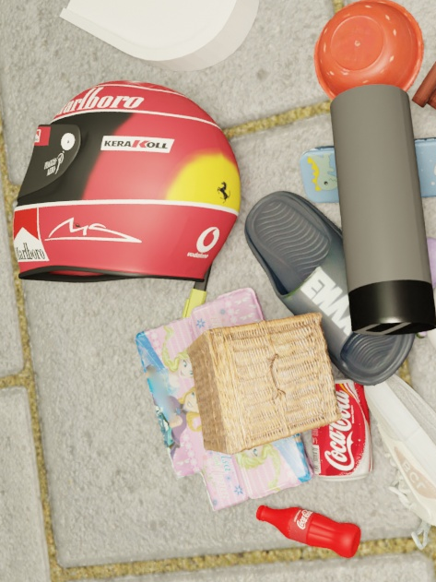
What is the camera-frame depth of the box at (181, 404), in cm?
96.6
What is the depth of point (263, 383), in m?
0.789
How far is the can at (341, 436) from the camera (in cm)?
91.5
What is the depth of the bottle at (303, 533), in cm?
93.7
